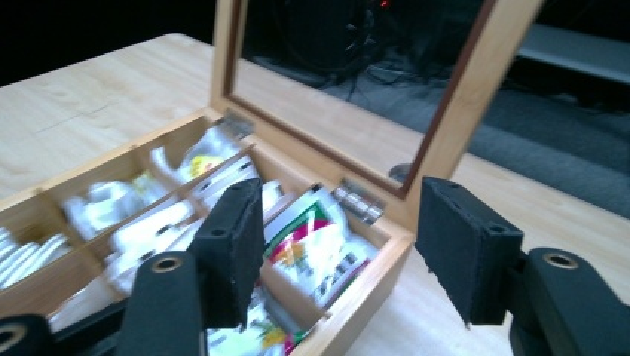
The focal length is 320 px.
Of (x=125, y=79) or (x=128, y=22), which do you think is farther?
(x=128, y=22)

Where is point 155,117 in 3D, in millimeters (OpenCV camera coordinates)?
(-209, -79, 423)

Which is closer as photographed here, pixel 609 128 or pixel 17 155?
pixel 17 155

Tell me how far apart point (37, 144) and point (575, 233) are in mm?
590

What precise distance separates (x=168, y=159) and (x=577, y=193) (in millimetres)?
1486

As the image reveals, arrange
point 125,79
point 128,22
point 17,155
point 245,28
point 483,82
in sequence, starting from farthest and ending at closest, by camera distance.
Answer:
1. point 245,28
2. point 128,22
3. point 125,79
4. point 17,155
5. point 483,82

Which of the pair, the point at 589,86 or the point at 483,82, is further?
the point at 589,86

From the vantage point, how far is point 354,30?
67.52 inches

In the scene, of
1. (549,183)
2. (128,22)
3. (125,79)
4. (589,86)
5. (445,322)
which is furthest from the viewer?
(589,86)

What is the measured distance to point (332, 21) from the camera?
1.515m

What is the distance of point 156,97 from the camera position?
0.458m

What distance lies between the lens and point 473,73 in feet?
0.549

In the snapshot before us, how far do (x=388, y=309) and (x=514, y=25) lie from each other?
20.6 cm

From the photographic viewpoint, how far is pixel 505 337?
0.786 ft

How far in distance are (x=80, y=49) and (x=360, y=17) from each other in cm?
128.3

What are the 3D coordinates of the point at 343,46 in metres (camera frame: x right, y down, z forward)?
(0.147, -0.653, 1.604)

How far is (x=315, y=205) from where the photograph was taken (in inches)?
9.10

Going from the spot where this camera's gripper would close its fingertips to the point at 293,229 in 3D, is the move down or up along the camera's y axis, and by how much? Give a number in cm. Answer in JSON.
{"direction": "down", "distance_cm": 2.9}

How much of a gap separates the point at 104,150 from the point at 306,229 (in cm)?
28.9

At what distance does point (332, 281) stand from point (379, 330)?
67mm

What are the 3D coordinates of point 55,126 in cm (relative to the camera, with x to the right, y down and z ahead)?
(-32.5, -6.4, 40.3)

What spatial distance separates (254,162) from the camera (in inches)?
10.96

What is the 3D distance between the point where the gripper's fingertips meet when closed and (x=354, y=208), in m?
0.120

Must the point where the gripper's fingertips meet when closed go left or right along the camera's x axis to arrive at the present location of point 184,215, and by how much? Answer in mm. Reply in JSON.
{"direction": "left", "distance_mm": 101}

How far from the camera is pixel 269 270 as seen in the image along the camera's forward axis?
194mm

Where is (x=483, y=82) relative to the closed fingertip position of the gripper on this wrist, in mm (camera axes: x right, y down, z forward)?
(79, -56, 54)

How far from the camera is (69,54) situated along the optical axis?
3.323 feet
